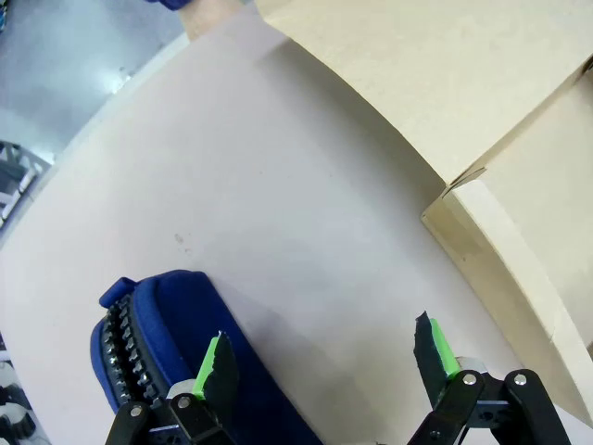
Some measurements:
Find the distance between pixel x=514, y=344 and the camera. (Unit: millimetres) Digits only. 198
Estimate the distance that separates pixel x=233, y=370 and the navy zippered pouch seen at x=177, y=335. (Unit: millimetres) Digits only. 65
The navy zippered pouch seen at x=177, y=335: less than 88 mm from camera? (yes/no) no
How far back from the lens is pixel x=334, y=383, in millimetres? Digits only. 234
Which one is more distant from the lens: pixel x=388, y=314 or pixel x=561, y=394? pixel x=388, y=314
